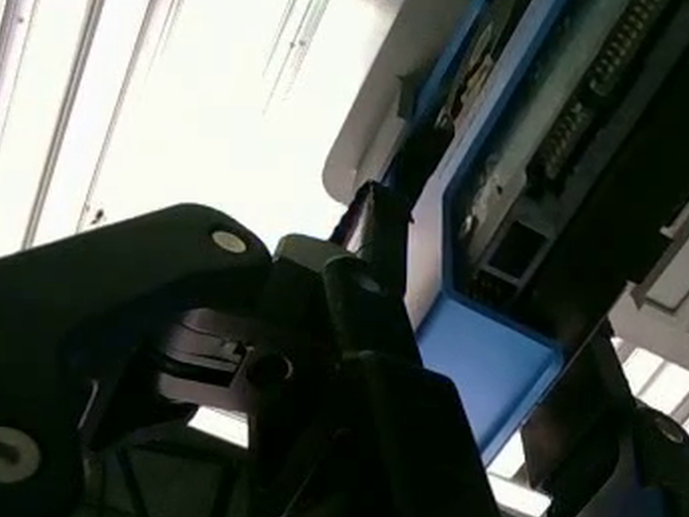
Distance of the spot at <623, 179> from the lens?
4.3 in.
is the spot at <589, 29> further away than 1.8 in from cam
Write 1 for yes and 0 for no.
1
Camera-to-spot at <537, 261> range?
4.5 in.
